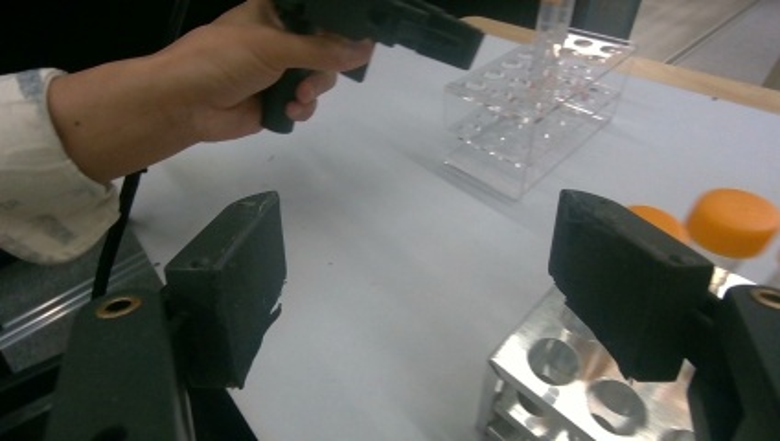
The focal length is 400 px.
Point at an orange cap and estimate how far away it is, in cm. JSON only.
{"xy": [733, 225], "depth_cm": 11.5}
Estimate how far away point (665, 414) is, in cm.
13.0
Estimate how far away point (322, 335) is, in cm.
24.2
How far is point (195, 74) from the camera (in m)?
0.225
